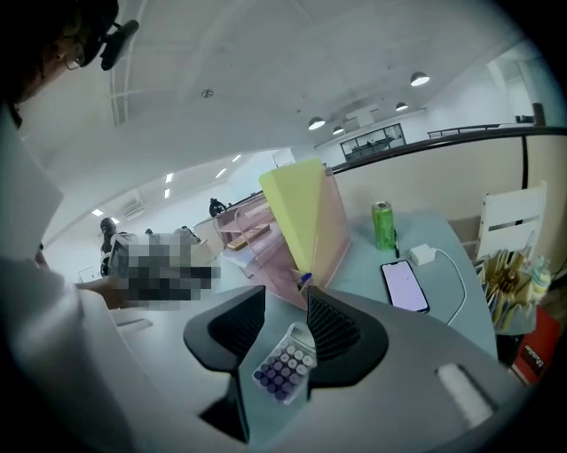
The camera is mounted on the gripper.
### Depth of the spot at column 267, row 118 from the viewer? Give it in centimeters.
351.6

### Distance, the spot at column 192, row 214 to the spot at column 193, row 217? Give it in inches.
6.6

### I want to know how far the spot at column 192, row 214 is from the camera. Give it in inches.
245.4

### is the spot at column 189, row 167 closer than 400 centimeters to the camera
yes

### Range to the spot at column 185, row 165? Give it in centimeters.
230.0

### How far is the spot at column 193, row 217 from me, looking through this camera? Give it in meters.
6.303

